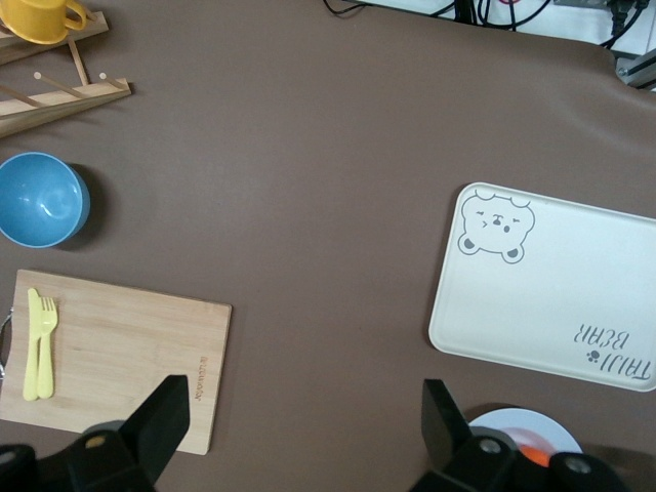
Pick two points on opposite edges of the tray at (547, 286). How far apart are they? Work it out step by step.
True span ≈ 26.5 cm
Edges: (539, 370), (573, 203)
Apparent span = sqrt((573 - 539)^2 + (370 - 203)^2) = 170 px
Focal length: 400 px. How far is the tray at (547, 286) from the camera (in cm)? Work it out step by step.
Distance = focal length * true span / apparent span = 400 * 26.5 / 170 = 62.4 cm
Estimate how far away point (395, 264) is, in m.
0.617
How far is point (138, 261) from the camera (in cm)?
61.5
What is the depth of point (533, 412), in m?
0.609
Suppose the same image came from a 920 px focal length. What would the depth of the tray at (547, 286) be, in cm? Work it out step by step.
Distance = focal length * true span / apparent span = 920 * 26.5 / 170 = 143.4 cm
